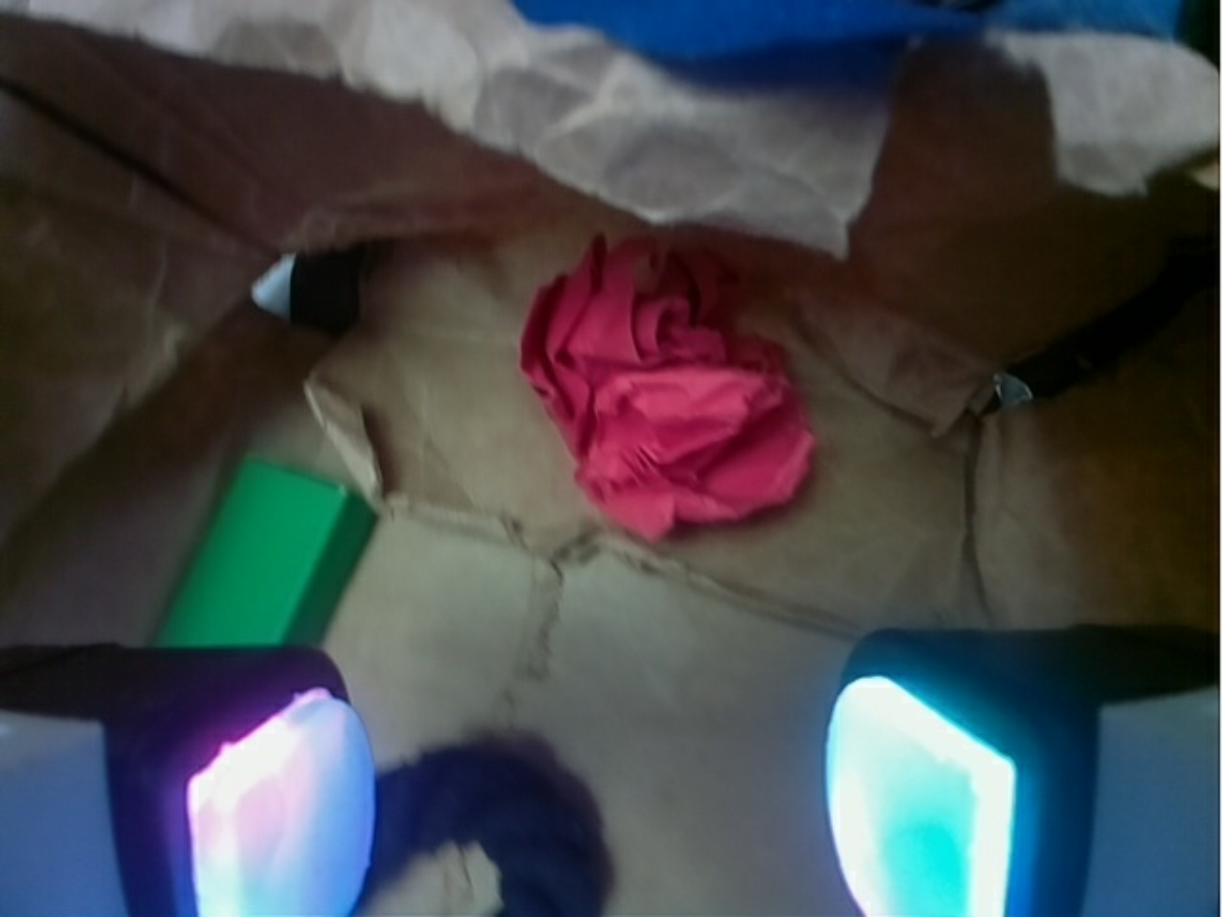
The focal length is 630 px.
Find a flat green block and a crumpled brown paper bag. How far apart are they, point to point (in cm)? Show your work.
Flat green block: pixel (258, 556), depth ≈ 13.4 cm
Crumpled brown paper bag: pixel (669, 612), depth ≈ 13.4 cm
Offset in the image plane ≈ 8.9 cm
Depth offset = 13.4 − 13.4 = 0.0 cm
Total distance = √(offset in the image plane² + depth offset²) = √(8.9² + 0.0²) = 8.9 cm
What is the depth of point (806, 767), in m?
0.12
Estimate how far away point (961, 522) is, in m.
0.13
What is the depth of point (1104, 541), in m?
0.11
